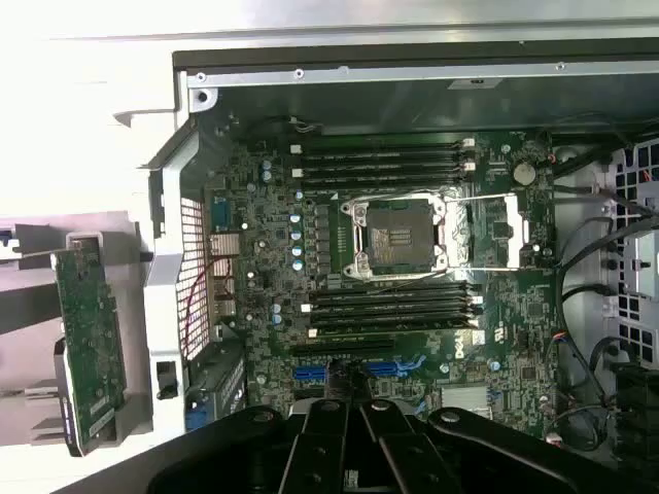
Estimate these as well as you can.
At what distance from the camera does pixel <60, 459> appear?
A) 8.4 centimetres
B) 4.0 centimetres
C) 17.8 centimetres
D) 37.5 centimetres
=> D
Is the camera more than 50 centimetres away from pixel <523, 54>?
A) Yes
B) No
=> B
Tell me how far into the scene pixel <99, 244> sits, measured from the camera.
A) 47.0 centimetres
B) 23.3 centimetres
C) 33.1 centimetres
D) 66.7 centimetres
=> C
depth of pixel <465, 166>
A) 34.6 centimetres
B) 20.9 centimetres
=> A
